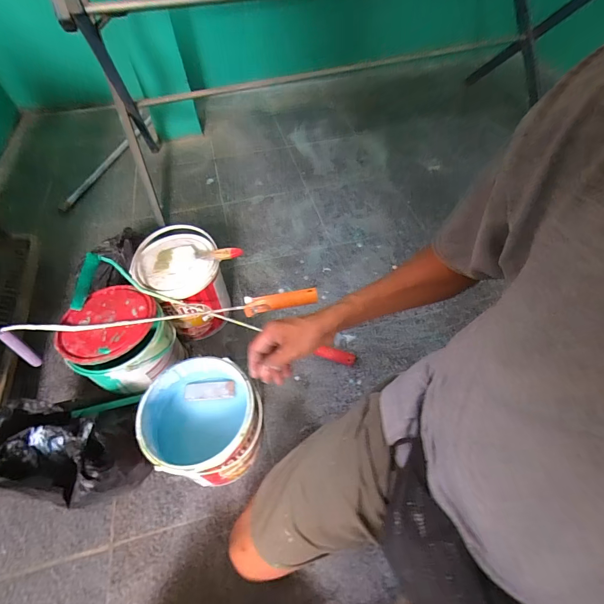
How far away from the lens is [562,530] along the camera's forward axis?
24.5 centimetres

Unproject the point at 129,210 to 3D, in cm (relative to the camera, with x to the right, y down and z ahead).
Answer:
(-60.2, -32.0, 115.7)

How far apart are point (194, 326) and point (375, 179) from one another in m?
0.854

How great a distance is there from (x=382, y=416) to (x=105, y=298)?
584mm

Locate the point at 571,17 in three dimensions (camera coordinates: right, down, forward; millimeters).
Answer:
(1005, -1062, 1241)

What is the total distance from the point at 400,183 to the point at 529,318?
3.471 feet

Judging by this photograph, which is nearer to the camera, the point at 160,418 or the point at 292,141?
the point at 160,418

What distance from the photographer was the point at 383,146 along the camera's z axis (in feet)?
4.484

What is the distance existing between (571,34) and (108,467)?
78.88 inches

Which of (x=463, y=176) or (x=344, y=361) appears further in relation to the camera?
(x=463, y=176)

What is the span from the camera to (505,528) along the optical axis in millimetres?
286

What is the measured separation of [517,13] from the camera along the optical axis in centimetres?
136.5

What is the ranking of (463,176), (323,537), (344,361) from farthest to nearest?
(463,176) → (344,361) → (323,537)

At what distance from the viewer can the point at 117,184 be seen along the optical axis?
1.216 m

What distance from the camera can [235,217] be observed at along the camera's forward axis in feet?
3.672

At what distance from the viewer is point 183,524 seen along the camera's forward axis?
0.607 m

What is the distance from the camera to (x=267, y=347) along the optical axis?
0.453m

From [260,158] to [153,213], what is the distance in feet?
1.599

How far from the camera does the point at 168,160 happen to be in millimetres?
1347

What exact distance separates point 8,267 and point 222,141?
88.4 cm

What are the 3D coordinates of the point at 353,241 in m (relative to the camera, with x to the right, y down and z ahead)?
(0.160, -0.190, 1.035)

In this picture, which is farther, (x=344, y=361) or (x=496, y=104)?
(x=496, y=104)

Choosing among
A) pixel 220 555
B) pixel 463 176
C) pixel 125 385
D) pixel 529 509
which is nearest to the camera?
pixel 529 509
